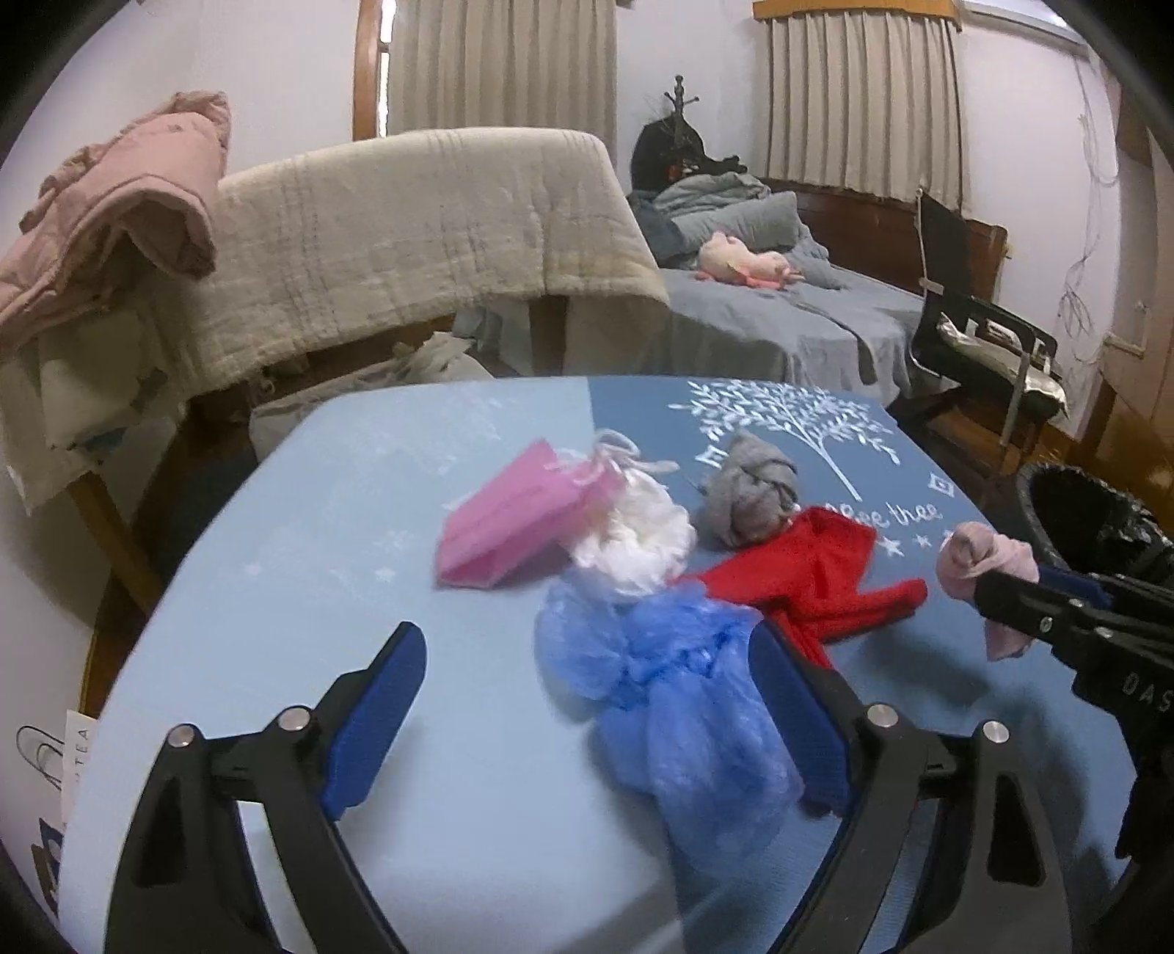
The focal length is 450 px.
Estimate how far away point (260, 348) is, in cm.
44.2
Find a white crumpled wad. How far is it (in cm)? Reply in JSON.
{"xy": [639, 536], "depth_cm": 19.5}
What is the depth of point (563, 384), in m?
0.394
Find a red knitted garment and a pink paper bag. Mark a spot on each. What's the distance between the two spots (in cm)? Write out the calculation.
Red knitted garment: pixel (808, 580), depth: about 18.9 cm
Pink paper bag: pixel (514, 529), depth: about 19.1 cm
Offset in the image plane: about 13.6 cm
Depth offset = 19.1 - 18.9 = 0.2 cm
Total distance = sqrt(offset in the image plane^2 + depth offset^2) = sqrt(13.6^2 + 0.2^2) = 13.6 cm
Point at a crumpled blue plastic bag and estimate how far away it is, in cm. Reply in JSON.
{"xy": [676, 683], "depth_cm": 13.0}
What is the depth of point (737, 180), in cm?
134.0
